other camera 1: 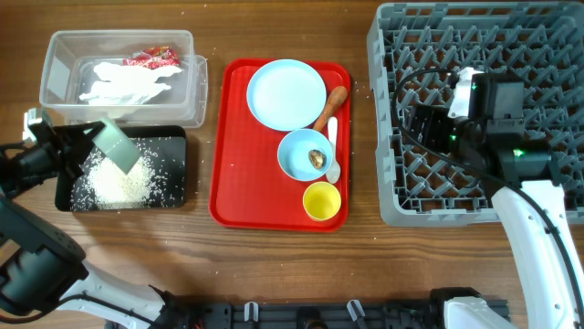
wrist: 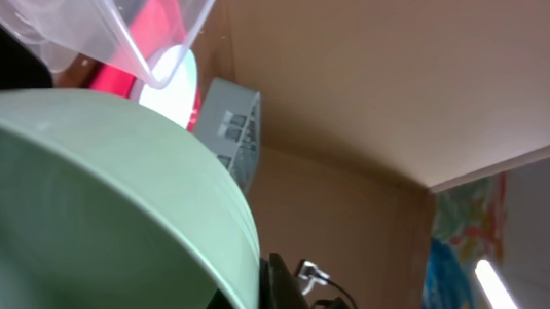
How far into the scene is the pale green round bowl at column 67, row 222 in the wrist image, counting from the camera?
~5.0 inches

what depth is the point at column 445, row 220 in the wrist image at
~112.1 inches

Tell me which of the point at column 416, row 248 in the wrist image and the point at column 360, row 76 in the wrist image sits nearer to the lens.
The point at column 360, row 76 in the wrist image

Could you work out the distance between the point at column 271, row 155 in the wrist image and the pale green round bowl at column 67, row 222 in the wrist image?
~45.9 inches

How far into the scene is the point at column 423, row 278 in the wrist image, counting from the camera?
~46.7 inches

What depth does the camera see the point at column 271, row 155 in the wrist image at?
~50.8 inches

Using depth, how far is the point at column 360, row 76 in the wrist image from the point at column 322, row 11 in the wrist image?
~7.4 inches

